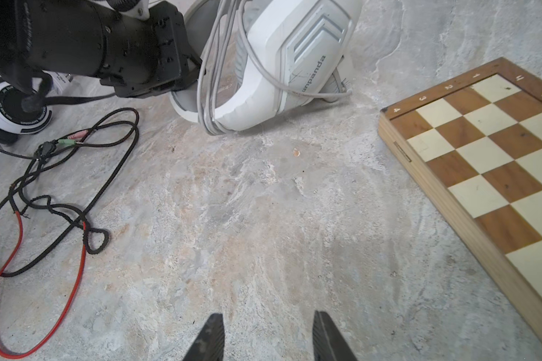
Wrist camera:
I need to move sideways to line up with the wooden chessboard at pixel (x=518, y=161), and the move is 18.5 cm to the right.
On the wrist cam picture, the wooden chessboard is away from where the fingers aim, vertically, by 2.1 cm up.
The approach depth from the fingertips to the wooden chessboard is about 10.5 cm.
